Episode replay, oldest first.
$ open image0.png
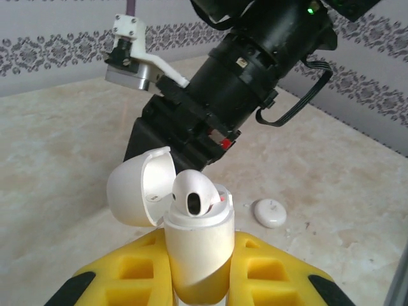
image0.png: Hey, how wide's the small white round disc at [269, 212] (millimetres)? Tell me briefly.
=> Looks like 46 millimeters.
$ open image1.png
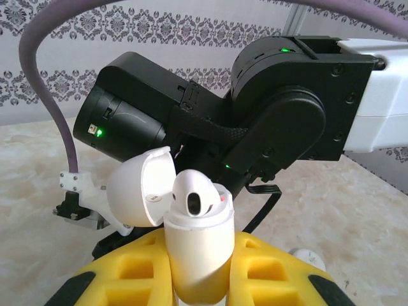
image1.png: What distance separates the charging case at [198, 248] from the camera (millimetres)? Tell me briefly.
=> Approximately 67 millimeters.
